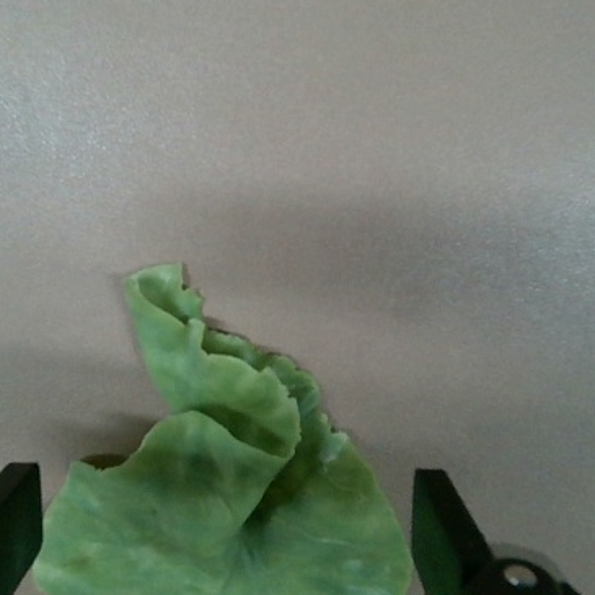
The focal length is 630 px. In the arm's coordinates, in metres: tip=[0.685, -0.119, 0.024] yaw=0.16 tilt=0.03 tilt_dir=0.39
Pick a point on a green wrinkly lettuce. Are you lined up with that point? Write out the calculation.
Green wrinkly lettuce: pixel (246, 528)
Where the gripper would land: (228, 484)
Offset right in the picture: about 0.004 m
Offset up in the picture: about -0.019 m
Picture right, in the arm's axes = (cos(yaw), sin(yaw)) = (cos(0.16), sin(0.16)) = (0.987, 0.159)
Picture up, in the arm's axes = (-sin(yaw), cos(yaw)) = (-0.159, 0.987)
Move = offset right * picture right + offset up * picture up = 0.004 * (0.987, 0.159) + (-0.019) * (-0.159, 0.987) = (0.007, -0.018) m
Target = tip + move = (0.685, -0.119) + (0.007, -0.018) = (0.692, -0.137) m
Length of the move = sqrt(0.007^2 + (-0.018)^2) = 0.019 m
Lined up (within 0.02 m)? 0.019 < 0.02, so yes
